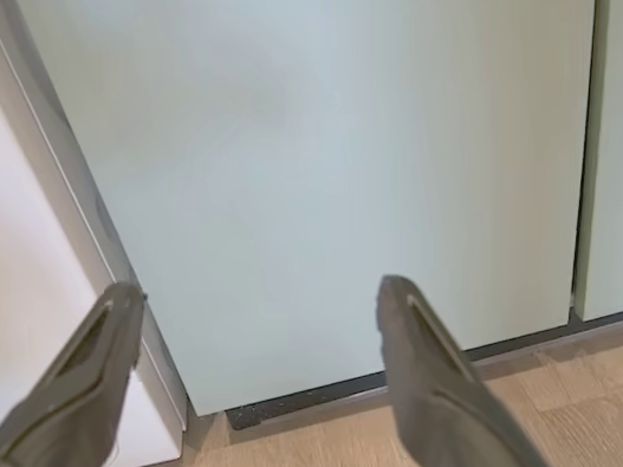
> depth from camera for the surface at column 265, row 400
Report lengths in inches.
about 24.8 in
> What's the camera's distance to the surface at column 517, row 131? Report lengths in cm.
about 50.2 cm
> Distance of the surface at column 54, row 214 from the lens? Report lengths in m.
about 0.445 m
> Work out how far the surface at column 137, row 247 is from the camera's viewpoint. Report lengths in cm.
about 48.3 cm
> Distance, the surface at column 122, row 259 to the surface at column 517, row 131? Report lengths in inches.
about 14.1 in
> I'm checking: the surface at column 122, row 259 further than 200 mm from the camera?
yes
